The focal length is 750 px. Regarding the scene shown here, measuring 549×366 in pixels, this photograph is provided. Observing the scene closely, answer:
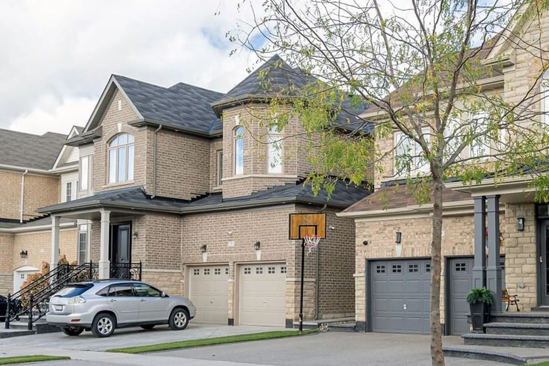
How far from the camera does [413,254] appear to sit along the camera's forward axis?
19895mm

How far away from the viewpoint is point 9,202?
127 ft

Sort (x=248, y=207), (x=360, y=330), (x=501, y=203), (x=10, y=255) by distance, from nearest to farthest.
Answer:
(x=501, y=203) → (x=360, y=330) → (x=248, y=207) → (x=10, y=255)

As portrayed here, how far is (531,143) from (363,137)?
7.34 feet

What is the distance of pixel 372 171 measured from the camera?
64.2 ft

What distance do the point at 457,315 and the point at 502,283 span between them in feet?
9.55

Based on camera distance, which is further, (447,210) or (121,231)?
(121,231)

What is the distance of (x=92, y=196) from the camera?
29.5 m

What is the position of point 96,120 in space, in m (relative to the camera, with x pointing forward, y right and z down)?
(30.10, -6.71, -2.35)

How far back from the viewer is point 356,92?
29.3ft

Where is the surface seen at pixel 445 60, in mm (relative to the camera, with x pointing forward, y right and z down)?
(8750, 1996, -1436)

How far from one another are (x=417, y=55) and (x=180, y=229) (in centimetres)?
1887

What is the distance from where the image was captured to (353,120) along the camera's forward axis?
581 inches

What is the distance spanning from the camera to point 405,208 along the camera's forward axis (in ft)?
64.9

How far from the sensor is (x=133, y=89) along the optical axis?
28.7 metres

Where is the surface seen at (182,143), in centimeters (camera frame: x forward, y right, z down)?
(2819, -328, -140)

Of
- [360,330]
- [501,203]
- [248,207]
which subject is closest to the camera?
[501,203]

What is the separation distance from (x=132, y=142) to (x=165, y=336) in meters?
9.77

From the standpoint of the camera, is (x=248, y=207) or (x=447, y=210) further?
(x=248, y=207)

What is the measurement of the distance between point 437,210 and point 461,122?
1373mm

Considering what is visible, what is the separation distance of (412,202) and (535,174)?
9885mm

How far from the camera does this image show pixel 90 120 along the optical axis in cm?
3016

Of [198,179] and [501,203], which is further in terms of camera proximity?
[198,179]
